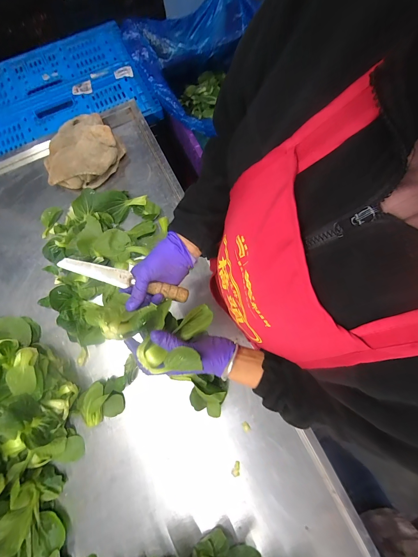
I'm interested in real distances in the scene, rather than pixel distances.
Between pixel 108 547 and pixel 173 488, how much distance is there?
0.176 m

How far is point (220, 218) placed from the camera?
0.405 m

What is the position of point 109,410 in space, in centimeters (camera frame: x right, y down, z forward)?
(-21.9, 29.2, 57.2)

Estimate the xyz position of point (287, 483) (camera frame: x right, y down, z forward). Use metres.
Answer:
(0.165, 0.432, 0.546)

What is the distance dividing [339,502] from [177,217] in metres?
0.653

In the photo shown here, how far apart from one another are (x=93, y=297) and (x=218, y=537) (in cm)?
56.5

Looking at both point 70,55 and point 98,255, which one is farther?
point 70,55

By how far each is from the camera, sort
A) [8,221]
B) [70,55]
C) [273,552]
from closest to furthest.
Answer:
[273,552] → [8,221] → [70,55]

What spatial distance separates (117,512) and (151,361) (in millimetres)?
408

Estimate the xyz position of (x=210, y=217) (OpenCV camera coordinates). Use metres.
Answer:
(0.003, -0.096, 0.404)

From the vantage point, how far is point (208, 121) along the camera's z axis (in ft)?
2.327

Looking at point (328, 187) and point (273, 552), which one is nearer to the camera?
point (328, 187)

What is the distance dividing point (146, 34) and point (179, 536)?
4.399ft

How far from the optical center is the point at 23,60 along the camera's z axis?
32.38 inches

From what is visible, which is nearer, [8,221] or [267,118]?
[267,118]

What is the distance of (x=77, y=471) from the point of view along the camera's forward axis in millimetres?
548

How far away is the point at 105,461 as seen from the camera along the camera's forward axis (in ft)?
1.811

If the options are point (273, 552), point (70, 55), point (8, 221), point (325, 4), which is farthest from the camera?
point (70, 55)

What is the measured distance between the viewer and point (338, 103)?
0.190 meters

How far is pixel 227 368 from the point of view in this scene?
1.279 feet

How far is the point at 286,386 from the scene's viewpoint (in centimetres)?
36.3

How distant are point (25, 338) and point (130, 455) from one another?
34.2 cm

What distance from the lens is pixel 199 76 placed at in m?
0.968
